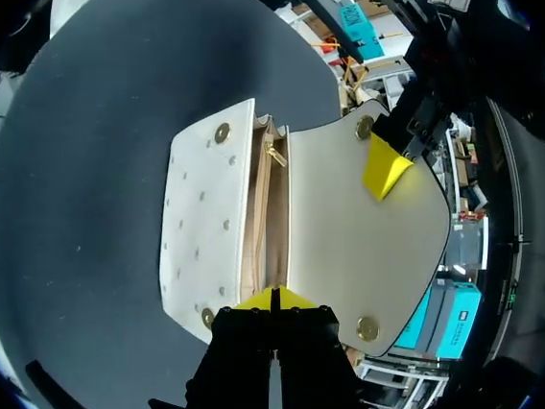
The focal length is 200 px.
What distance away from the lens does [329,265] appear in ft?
0.489

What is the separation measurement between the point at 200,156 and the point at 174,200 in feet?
0.185

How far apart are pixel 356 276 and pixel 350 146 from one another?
3.86 inches

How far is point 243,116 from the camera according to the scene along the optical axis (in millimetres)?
145

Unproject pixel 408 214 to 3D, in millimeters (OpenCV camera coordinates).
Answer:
(84, 6, 105)

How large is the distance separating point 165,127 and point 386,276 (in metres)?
0.270

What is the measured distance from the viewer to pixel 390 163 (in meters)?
0.103

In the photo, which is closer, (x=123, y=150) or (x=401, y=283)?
(x=401, y=283)

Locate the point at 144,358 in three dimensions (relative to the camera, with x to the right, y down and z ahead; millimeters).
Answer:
(-167, 195, 164)

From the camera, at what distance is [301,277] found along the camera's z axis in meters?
0.166

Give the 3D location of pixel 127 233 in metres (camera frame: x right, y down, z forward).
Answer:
(-0.159, 0.030, 0.179)

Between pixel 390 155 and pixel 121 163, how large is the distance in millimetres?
246

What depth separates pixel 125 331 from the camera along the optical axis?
0.514 ft

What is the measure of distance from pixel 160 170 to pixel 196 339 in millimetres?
231

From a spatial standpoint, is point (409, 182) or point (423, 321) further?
point (423, 321)

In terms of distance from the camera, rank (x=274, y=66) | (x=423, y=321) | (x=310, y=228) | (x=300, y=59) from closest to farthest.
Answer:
(x=310, y=228) < (x=274, y=66) < (x=300, y=59) < (x=423, y=321)

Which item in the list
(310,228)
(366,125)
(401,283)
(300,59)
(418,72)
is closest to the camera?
(418,72)

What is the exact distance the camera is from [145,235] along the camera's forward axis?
0.195 meters

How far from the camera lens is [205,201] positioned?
0.160m

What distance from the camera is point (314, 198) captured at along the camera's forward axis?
6.69 inches

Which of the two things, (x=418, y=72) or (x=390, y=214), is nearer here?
(x=418, y=72)

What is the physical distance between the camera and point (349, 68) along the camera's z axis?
8.481ft

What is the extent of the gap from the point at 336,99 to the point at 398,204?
59.4cm
